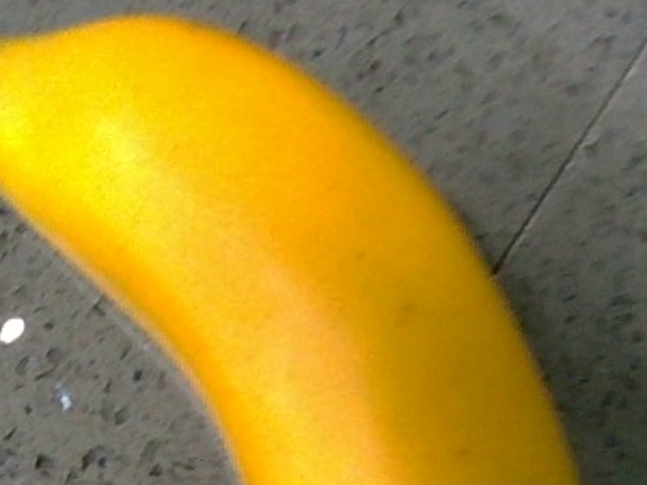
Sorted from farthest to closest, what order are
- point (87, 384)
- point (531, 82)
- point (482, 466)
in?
1. point (531, 82)
2. point (87, 384)
3. point (482, 466)

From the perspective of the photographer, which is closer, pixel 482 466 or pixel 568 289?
pixel 482 466

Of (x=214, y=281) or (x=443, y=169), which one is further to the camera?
(x=443, y=169)

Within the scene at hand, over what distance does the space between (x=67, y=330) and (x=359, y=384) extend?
0.049 m

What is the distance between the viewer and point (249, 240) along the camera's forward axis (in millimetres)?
90

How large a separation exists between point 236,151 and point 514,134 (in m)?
0.056

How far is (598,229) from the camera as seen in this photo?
0.133 meters

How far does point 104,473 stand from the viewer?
4.42 inches

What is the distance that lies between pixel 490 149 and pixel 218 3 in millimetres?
46

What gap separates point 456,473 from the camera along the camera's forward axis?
0.277 feet

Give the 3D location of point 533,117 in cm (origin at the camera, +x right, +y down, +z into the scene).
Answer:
(3.3, -1.9, 13.5)

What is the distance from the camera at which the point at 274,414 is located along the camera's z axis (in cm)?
8.6

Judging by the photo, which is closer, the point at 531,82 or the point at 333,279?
the point at 333,279

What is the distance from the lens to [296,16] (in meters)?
0.134

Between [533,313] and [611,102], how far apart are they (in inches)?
1.47

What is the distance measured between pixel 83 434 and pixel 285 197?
4.7 cm

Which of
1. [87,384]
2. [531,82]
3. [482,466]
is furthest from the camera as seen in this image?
[531,82]

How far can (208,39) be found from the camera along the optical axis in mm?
103

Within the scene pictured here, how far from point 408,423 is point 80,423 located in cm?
5.0

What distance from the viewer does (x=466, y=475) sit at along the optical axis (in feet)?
0.278

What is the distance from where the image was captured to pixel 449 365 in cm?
8.8

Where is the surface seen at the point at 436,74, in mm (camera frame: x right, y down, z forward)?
(17, -25, 135)

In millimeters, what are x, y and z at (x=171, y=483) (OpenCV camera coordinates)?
(-20, 32, 113)
